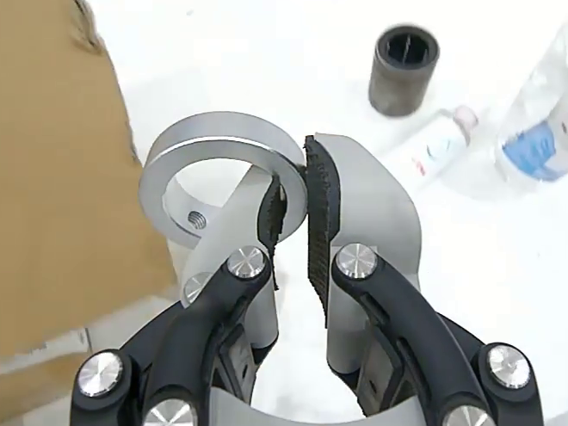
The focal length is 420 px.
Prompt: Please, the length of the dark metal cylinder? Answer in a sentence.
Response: The physical length of the dark metal cylinder comes to roughly 0.081 m.

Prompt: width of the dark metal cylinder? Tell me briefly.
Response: For the dark metal cylinder, the width is 0.047 m.

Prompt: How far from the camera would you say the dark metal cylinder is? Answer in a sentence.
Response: The image puts the dark metal cylinder at a depth of 0.349 m.

